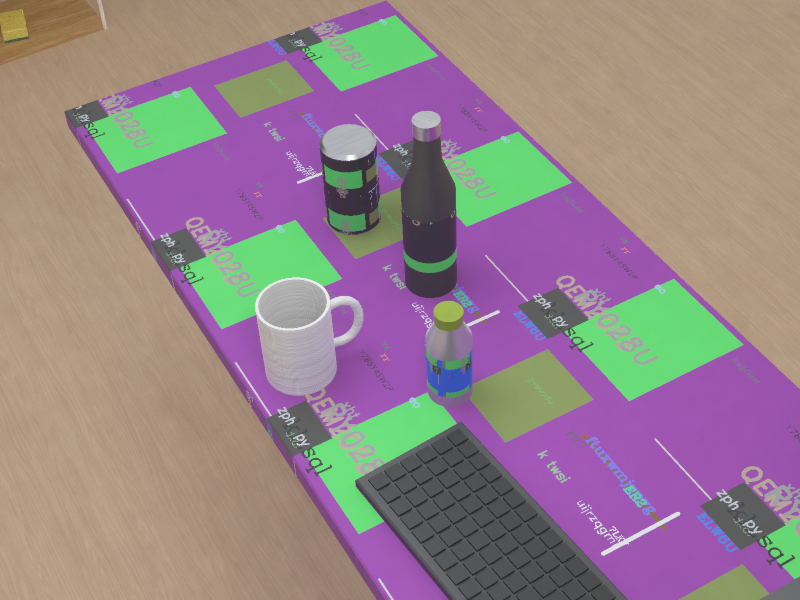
The straight-line distance between point (554, 587) and the can @ (350, 179) is 0.5 m.
The can @ (350, 179) is at a depth of 1.5 m.
Taking depth into account, point (411, 437) and the bottle @ (449, 356) are 0.1 m apart.
Measured from the camera, the mug @ (304, 347) is 1.4 m away.
